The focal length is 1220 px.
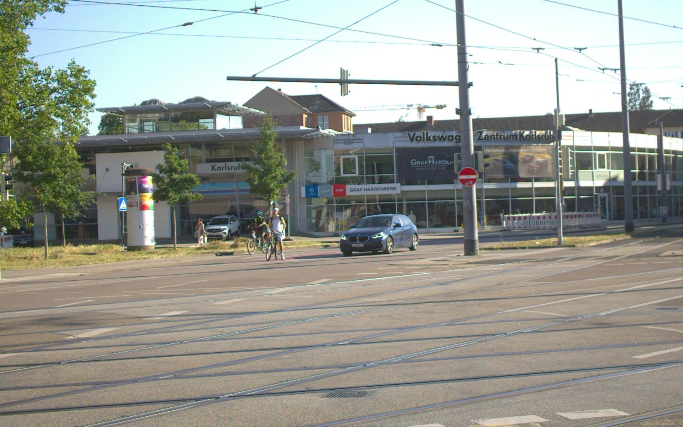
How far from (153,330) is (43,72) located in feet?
163

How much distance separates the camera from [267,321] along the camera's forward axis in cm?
1759

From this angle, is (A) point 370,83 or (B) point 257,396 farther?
(A) point 370,83

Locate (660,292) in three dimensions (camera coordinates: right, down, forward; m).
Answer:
(5.49, 1.42, 20.81)

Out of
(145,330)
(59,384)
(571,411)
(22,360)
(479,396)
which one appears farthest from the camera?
(145,330)

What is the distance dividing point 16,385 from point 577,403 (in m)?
5.32

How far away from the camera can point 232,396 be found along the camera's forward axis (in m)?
10.3

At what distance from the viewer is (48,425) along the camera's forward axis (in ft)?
29.9

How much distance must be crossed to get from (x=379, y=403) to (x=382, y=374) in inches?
66.1

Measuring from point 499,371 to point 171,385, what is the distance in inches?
119

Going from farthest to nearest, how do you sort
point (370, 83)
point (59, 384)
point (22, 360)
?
point (370, 83) → point (22, 360) → point (59, 384)

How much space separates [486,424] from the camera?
28.2ft

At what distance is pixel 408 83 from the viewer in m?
38.6

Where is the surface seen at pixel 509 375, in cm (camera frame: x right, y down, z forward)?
(154, 150, 1106)

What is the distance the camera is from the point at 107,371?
12.3 m

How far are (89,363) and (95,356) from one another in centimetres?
45

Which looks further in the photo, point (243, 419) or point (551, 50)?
point (551, 50)

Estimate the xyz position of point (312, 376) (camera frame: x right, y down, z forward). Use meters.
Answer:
(-0.25, 1.55, 11.40)

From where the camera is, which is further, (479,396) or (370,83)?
(370,83)

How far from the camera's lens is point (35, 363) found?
13201 millimetres

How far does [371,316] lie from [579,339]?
15.0 feet

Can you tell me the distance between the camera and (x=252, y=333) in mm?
15862

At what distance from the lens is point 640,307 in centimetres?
1789
